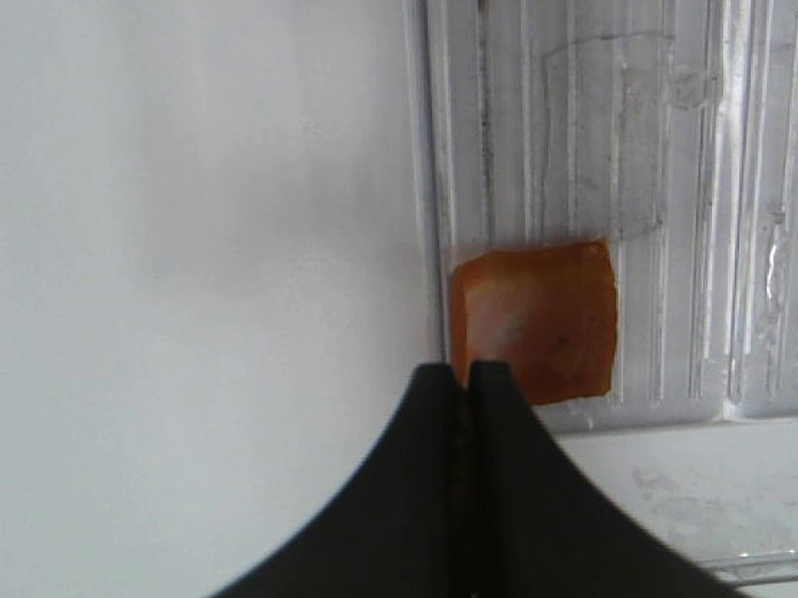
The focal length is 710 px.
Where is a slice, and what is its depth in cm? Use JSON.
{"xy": [534, 310], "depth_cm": 17.9}
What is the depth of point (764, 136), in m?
0.178
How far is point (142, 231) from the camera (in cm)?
17.1
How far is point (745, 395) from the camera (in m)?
0.196
